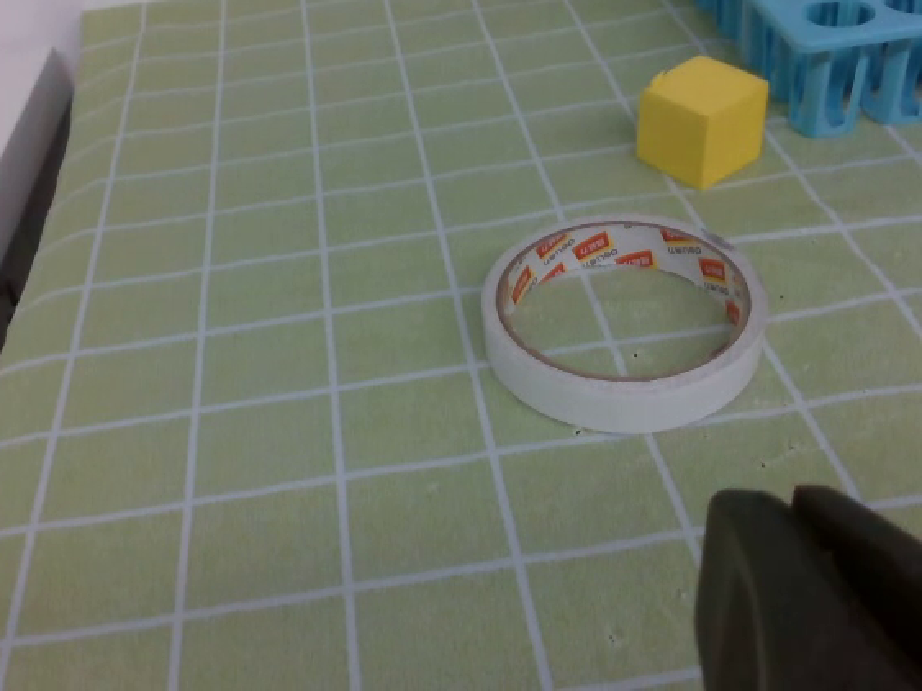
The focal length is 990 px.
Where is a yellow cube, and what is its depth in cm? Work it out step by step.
Position in the image: (705, 120)
Edges: (691, 186), (710, 58)
Size in pixels = √((710 − 691)² + (186 − 58)²) = 129 px
True size ≈ 5.6 cm
Depth = focal length × true size ÷ size in pixels = 990 × 5.6 ÷ 129 = 43.0 cm
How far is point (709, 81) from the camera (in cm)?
41.7
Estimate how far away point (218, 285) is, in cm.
41.5
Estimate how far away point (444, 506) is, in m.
0.31
